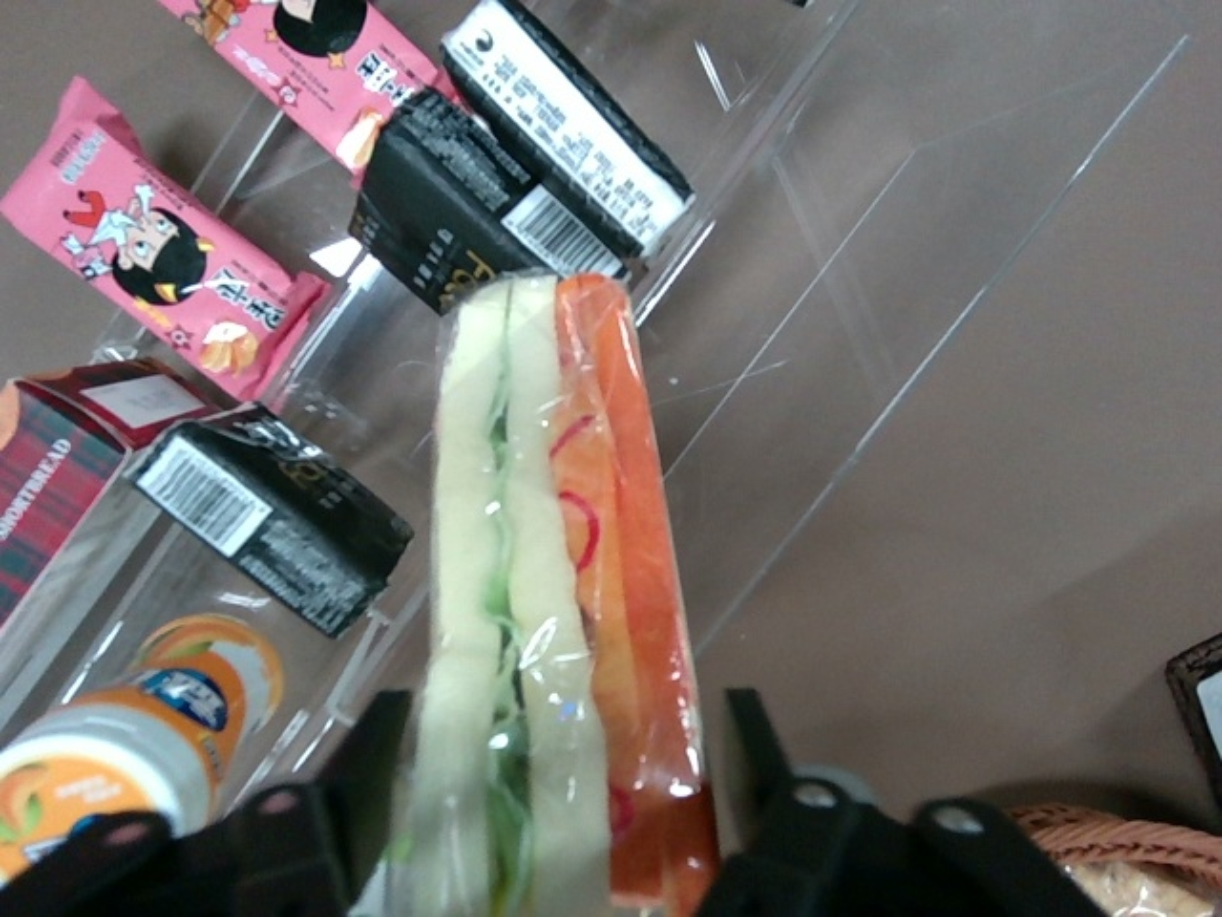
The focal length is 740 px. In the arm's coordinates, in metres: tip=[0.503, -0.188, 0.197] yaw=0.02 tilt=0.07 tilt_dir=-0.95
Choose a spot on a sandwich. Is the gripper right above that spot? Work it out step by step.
Sandwich: pixel (556, 631)
Going straight down, the gripper lands at: (573, 712)
Offset right in the image ≈ -0.001 m
Offset up in the image ≈ 0.025 m
Image right, in the arm's axes = (cos(yaw), sin(yaw)) = (cos(0.02), sin(0.02)) = (1.000, 0.020)
Image up, in the arm's axes = (-sin(yaw), cos(yaw)) = (-0.020, 1.000)
Move = offset right · image right + offset up · image up = -0.001 · (1.000, 0.020) + 0.025 · (-0.020, 1.000) = (-0.002, 0.025) m
Goal = tip + move = (0.503, -0.188) + (-0.002, 0.025) = (0.501, -0.163) m
Length of the move = √((-0.002)² + 0.025²) = 0.025 m
Lined up (within 0.02 m)? 0.025 ≥ 0.02, so no
